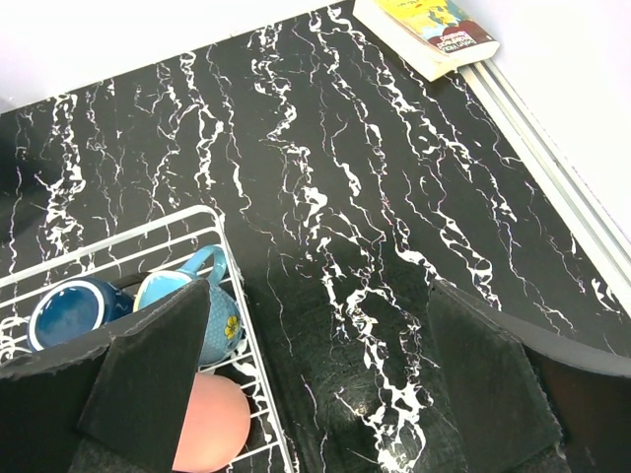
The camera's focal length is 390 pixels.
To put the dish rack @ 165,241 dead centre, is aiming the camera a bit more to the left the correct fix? yes
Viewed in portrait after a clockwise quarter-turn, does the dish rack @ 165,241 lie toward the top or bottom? top
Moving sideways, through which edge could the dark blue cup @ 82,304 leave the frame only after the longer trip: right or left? right
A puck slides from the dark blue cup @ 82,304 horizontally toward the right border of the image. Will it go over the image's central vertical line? yes
